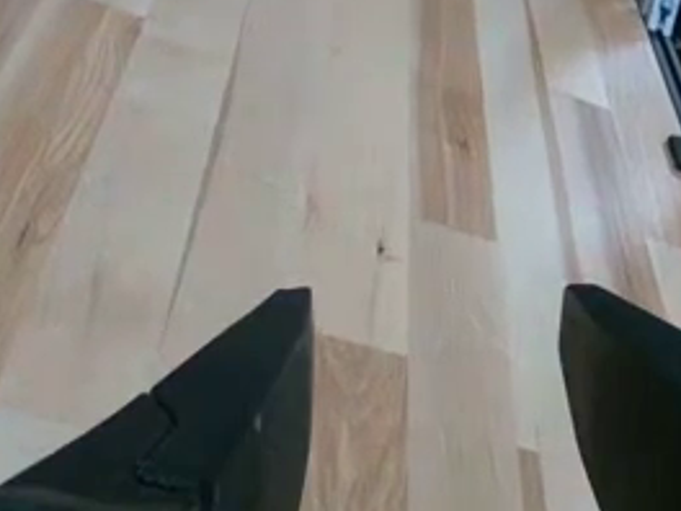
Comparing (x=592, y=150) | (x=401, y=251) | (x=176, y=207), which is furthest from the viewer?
(x=592, y=150)

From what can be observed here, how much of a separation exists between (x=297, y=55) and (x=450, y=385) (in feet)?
0.618

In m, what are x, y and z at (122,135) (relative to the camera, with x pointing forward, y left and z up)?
(0.338, 0.088, 0.049)

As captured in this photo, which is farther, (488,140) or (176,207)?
(488,140)

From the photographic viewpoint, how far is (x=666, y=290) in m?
0.407

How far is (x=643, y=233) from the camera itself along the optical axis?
43.0cm

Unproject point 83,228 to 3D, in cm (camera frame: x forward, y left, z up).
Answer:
(30.3, 9.2, 1.0)

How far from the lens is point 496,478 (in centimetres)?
30.2

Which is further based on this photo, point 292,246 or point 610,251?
point 610,251

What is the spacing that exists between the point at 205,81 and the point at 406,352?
0.509ft

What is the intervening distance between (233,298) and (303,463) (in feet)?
0.701

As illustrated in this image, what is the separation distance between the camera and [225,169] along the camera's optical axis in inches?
13.67

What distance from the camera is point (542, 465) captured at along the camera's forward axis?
1.026ft

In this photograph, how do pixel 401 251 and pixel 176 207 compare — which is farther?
pixel 401 251

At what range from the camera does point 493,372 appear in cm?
33.2

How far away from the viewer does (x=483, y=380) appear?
0.328 m

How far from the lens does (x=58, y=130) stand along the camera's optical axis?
0.327 meters

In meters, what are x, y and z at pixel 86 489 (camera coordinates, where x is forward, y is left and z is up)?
(0.060, 0.017, -0.016)

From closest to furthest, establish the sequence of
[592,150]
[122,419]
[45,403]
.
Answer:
[122,419], [45,403], [592,150]

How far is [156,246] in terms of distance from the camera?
31.0cm

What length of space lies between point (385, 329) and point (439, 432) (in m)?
0.044

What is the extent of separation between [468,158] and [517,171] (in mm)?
29
